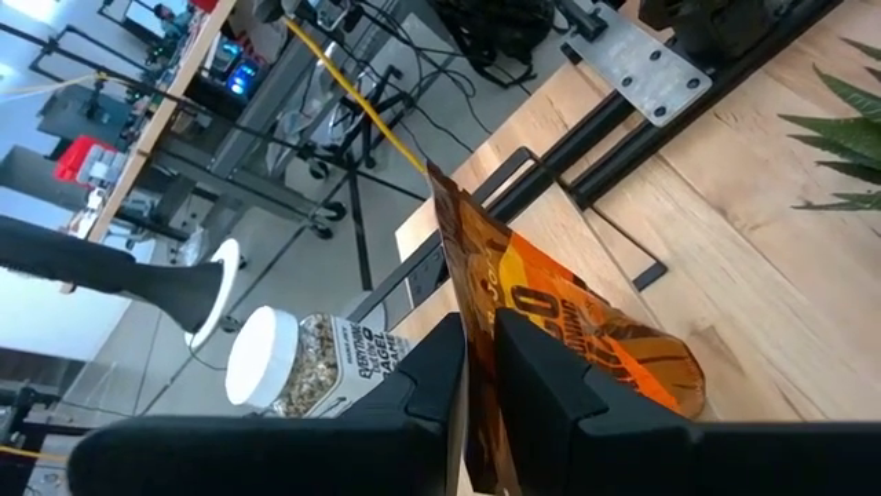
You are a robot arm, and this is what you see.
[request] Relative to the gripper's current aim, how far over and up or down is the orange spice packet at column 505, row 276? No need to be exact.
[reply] Move 1 centimeter right and 1 centimeter up.
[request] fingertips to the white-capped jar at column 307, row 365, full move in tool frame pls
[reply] Shift 7.0 centimeters left, 5.8 centimeters down and 7.0 centimeters forward.
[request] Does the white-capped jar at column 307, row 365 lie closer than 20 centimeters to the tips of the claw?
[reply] Yes
